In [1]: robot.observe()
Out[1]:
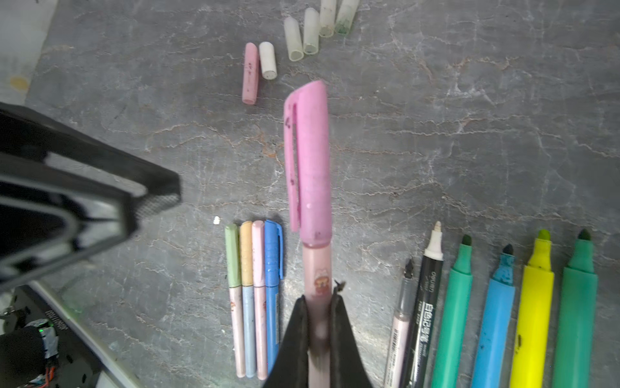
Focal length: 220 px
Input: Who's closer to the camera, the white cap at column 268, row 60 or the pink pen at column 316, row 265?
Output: pink pen
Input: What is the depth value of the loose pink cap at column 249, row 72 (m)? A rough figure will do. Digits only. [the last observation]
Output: 0.23
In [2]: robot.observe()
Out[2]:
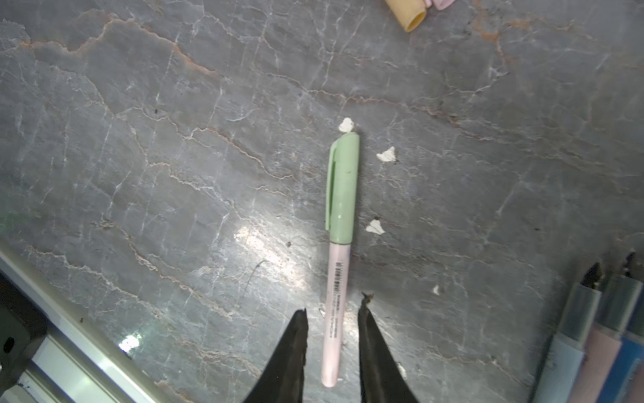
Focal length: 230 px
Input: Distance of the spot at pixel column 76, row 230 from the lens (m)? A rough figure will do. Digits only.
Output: 0.15
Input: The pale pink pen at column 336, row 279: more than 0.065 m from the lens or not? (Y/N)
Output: Y
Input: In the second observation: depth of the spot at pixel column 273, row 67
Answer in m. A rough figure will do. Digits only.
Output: 0.14
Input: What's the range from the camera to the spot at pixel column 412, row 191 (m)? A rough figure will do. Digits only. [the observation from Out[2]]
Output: 0.13
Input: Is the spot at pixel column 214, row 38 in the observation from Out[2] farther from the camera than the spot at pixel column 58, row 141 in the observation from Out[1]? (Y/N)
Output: Y
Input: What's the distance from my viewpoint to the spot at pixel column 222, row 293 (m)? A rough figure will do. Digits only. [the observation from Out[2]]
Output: 0.15
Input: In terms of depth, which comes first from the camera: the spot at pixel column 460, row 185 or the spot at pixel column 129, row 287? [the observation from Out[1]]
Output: spot at pixel column 460, row 185
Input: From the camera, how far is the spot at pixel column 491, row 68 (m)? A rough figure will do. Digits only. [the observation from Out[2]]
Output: 0.13
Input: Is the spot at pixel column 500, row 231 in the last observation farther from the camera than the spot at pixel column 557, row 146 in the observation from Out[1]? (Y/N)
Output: N
